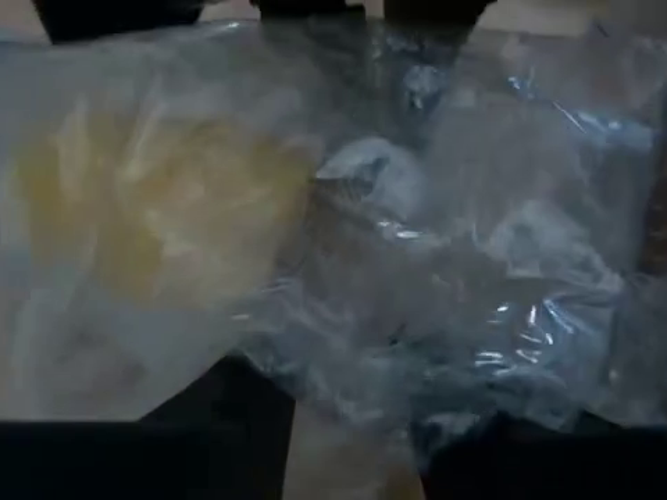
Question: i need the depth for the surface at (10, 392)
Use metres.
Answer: 0.165

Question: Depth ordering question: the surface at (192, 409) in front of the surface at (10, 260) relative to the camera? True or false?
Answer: true

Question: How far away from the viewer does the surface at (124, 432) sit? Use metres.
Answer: 0.033

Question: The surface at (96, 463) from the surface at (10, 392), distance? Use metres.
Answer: 0.176

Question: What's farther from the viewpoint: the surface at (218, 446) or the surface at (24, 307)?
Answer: surface at (24, 307)

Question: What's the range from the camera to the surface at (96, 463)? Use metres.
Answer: 0.033

